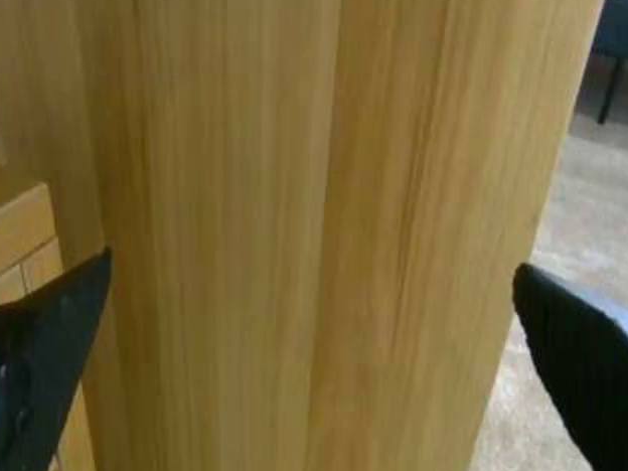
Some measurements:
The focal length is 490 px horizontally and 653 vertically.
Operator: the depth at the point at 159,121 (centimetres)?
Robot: 24.3 centimetres
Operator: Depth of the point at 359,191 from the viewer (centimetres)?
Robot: 22.1 centimetres
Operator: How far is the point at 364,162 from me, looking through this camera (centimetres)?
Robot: 21.5 centimetres
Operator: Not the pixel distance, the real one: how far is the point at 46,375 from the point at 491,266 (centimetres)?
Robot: 17.4 centimetres
